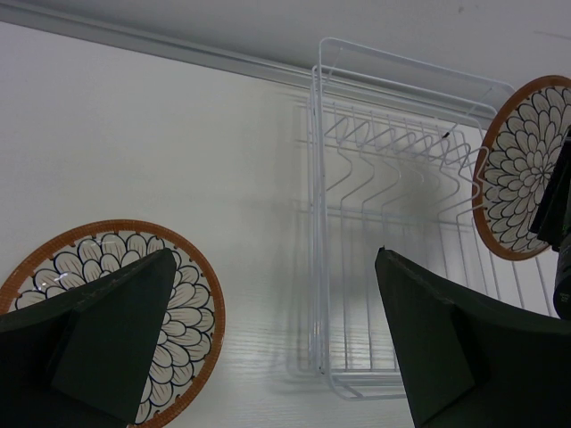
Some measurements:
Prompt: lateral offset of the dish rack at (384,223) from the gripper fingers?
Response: 0.142 meters to the right

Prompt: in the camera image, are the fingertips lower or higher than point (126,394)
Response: higher

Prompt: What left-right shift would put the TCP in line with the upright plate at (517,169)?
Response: 0.269 meters to the right

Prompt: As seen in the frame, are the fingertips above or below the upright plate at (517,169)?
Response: below

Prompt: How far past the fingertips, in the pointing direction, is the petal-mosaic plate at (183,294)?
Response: 0.093 meters

